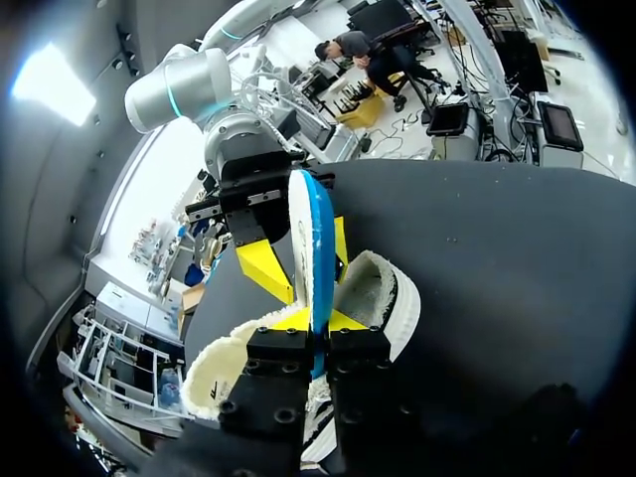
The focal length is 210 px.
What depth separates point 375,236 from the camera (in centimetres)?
23.0

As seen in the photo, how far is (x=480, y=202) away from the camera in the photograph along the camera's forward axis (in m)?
0.153

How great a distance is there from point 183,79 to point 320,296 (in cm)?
30.0

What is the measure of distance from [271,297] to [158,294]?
15.127 ft

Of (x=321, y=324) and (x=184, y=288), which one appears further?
(x=184, y=288)

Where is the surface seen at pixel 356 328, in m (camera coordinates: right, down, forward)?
(0.016, 0.043, 0.088)

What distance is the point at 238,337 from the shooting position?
129 millimetres

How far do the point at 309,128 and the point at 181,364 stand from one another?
12.197ft

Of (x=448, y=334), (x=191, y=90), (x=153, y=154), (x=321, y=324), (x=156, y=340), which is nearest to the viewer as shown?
(x=321, y=324)

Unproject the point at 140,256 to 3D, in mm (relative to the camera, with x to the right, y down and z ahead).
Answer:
(-3997, 523, 3391)

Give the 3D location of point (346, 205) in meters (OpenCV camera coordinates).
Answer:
(0.037, -0.040, 0.294)

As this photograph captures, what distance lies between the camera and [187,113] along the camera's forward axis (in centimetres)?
22.1

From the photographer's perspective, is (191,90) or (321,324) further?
(191,90)

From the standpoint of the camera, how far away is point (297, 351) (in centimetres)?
7.1

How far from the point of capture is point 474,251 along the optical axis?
140mm

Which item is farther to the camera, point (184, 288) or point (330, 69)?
point (330, 69)

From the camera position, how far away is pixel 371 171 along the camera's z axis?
0.292 meters

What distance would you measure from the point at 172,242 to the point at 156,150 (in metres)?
2.057

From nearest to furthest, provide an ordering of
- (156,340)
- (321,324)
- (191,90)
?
1. (321,324)
2. (191,90)
3. (156,340)

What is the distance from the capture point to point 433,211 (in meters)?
0.189

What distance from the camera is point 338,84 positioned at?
2.320 m

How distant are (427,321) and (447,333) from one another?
2.1cm

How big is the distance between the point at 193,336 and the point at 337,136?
68.26 inches
